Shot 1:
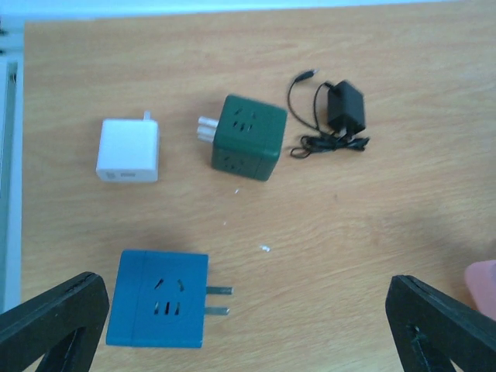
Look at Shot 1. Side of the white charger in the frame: left.
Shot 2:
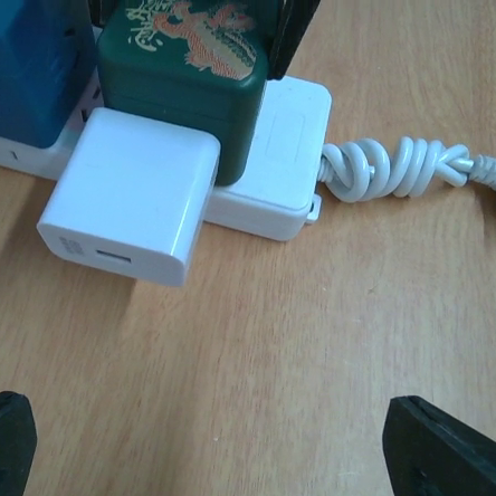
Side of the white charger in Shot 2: left.
